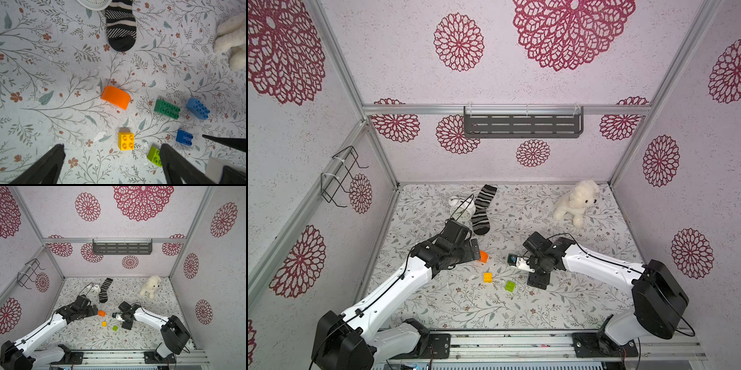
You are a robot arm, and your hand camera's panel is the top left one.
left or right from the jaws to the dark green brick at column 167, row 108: Right
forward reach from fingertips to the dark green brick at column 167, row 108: 154 mm
